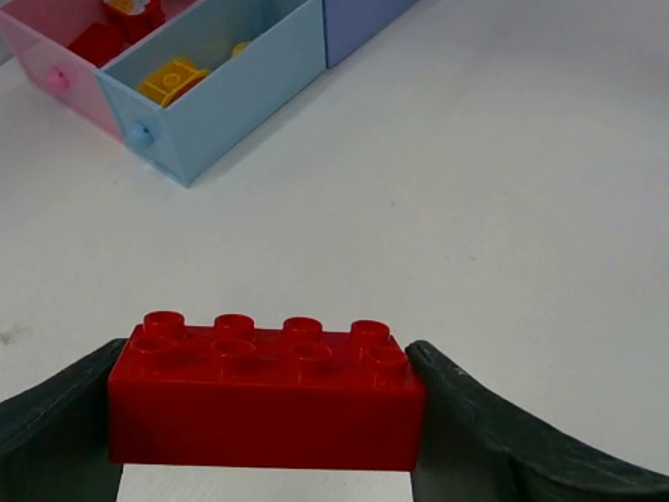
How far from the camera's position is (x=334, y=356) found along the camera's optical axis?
12.6cm

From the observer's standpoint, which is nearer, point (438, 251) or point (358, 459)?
point (358, 459)

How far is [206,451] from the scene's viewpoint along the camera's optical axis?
0.371ft

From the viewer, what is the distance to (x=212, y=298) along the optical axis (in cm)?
37.5

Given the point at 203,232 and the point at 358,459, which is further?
the point at 203,232

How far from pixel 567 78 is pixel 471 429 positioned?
45.8cm

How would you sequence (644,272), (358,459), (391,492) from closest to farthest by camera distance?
1. (358,459)
2. (391,492)
3. (644,272)

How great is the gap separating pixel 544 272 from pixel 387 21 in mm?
282

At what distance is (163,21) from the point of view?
21.26 inches

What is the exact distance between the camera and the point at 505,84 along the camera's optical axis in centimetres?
48.6

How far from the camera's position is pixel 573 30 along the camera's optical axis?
1.713 feet

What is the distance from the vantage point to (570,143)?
44.3 centimetres

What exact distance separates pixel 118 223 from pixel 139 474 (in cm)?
18.8

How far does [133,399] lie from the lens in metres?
0.11

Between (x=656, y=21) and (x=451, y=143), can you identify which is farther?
(x=656, y=21)

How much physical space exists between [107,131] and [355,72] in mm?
211

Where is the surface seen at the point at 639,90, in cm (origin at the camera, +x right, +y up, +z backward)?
(23.2, 12.1, -47.3)

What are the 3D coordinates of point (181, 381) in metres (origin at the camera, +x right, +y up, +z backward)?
(-0.029, -0.025, -0.109)

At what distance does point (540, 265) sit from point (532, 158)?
0.309 feet

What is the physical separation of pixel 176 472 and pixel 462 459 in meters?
0.26

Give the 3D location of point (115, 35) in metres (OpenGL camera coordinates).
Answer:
(-0.195, 0.192, -0.517)

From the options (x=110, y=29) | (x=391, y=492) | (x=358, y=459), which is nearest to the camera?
(x=358, y=459)

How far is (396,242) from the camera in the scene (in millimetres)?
396
